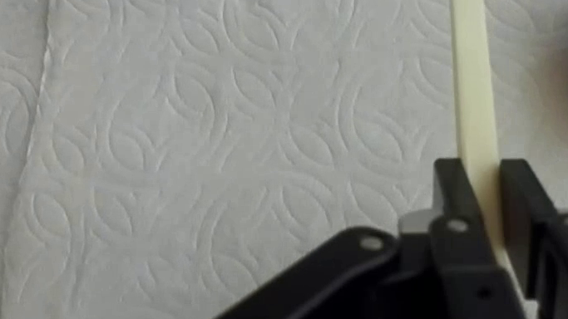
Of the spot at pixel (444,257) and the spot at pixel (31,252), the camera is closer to the spot at pixel (444,257).
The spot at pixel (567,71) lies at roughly 215 mm from the camera.
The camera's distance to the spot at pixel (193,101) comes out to 261 mm.
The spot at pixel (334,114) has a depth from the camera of 240 mm.
